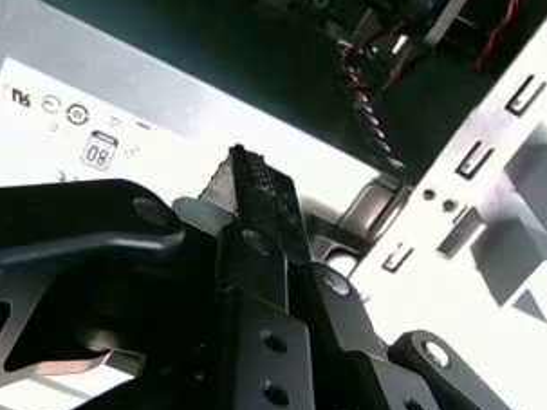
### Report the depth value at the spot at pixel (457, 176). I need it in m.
About 0.212 m.

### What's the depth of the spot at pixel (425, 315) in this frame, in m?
About 0.455 m.

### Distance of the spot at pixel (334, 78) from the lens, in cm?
About 28.8 cm.

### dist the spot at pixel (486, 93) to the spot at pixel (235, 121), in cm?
About 7.0 cm.

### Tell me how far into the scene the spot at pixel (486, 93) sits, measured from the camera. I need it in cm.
About 20.3 cm.

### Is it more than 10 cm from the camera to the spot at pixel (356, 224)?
Yes.

